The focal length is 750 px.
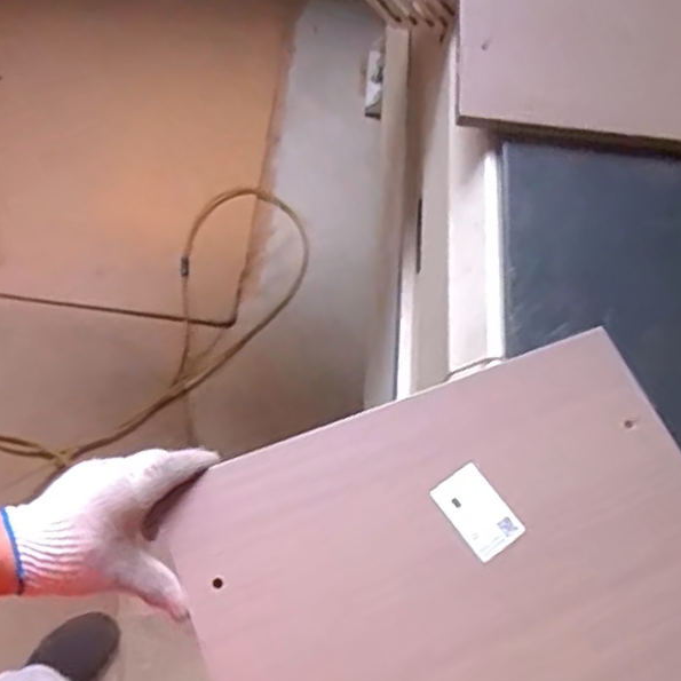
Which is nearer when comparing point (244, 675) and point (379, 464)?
point (244, 675)

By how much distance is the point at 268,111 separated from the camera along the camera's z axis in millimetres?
1656

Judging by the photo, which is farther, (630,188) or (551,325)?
(630,188)

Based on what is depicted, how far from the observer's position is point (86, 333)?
148.1cm

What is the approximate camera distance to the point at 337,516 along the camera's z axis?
574 mm

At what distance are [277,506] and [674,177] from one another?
1.636ft

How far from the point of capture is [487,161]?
753mm

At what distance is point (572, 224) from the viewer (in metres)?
0.73

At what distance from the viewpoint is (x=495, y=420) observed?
24.12 inches

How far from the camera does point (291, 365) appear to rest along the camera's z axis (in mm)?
1451

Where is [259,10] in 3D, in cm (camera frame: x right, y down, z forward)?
(-20.6, -82.6, 182.2)

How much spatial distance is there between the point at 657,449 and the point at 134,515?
1.314 feet

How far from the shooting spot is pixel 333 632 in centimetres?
55.1

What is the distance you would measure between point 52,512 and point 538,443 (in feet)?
1.21

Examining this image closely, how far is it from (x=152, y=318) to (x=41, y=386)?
257 mm

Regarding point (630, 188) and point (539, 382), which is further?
point (630, 188)

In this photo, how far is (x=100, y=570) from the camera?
1.707ft

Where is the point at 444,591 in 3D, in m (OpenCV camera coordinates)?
(0.071, 0.178, 0.571)

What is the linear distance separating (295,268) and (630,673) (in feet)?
3.68

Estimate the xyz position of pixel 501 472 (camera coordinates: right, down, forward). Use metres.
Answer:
(0.119, 0.098, 0.603)

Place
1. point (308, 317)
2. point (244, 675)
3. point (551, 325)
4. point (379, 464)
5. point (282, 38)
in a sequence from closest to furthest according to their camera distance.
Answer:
point (244, 675), point (379, 464), point (551, 325), point (308, 317), point (282, 38)

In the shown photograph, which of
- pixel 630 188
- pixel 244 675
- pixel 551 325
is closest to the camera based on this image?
pixel 244 675

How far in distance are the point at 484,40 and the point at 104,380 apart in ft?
3.29
